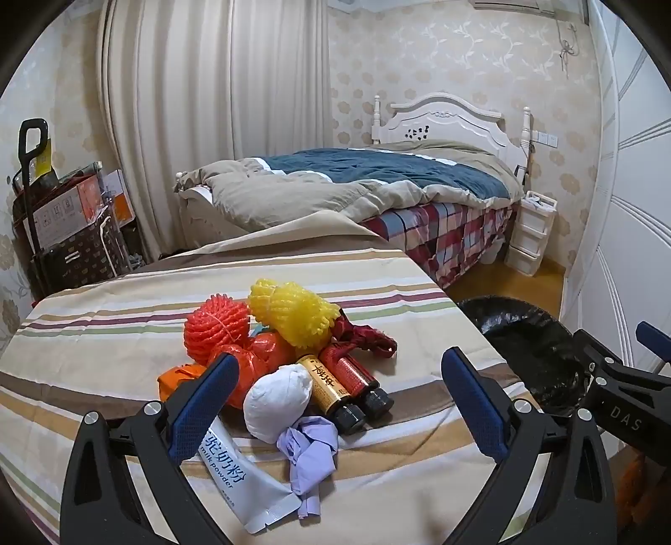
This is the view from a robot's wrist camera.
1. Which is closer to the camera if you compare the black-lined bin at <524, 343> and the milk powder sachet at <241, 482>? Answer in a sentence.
It looks like the milk powder sachet is nearer.
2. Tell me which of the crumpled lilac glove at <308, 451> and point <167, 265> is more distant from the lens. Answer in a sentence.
Point <167, 265> is further away.
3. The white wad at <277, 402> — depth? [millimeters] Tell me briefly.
Maybe 140 mm.
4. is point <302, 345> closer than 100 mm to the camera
no
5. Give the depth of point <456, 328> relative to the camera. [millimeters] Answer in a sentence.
Point <456, 328> sits about 247 mm away.
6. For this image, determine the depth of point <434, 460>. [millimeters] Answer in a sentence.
It's 136 mm away.
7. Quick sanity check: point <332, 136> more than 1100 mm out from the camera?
yes
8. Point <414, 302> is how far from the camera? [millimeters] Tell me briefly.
Around 286 mm.
